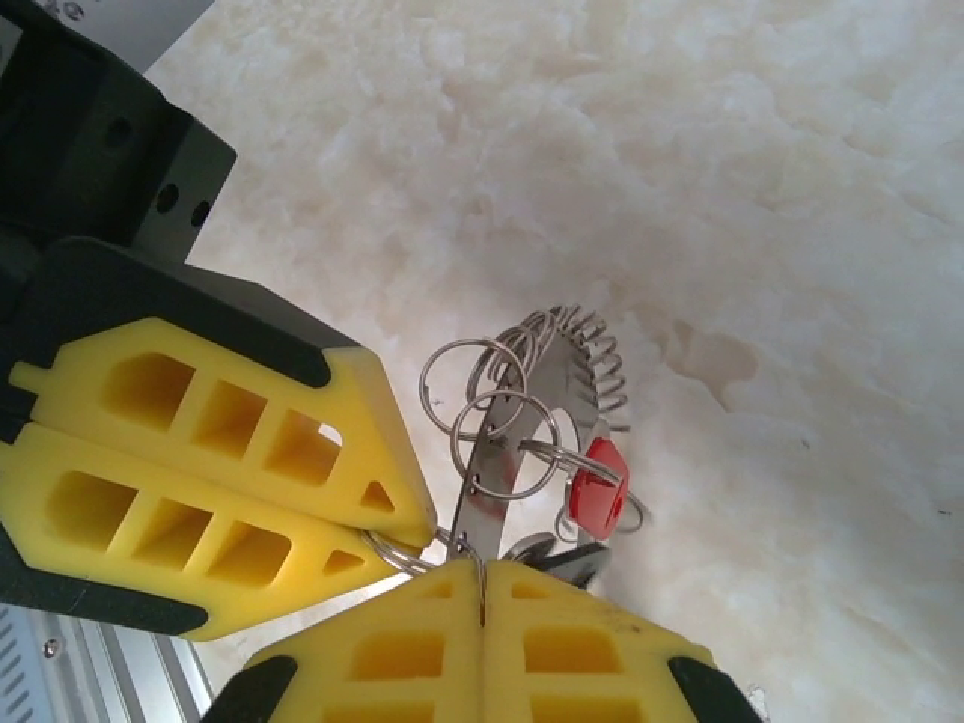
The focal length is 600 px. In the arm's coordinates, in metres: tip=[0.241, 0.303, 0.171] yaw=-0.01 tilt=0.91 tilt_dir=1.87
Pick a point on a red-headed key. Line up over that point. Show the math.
Red-headed key: at (597, 500)
Where the gripper would land: (635, 604)
Gap right in the picture: about 0.008 m, after correcting for the viewing angle (in raw pixels, the point is left of the landing spot)
Gap up in the picture: about 0.023 m
Picture right, in the arm's axes = (cos(yaw), sin(yaw)) = (cos(-0.01), sin(-0.01)) = (1.000, -0.010)
Picture up, in the arm's axes = (-sin(yaw), cos(yaw)) = (0.010, 1.000)
Move = gap right * picture right + gap up * picture up = 0.008 * (1.000, -0.010) + 0.023 * (0.010, 1.000) = (0.008, 0.023) m
Target = tip + move = (0.241, 0.303) + (0.008, 0.023) = (0.249, 0.326) m
Length of the move = sqrt(0.008^2 + 0.023^2) = 0.024 m
Lined up before moving (within 0.02 m)? 0.024 >= 0.02, so no
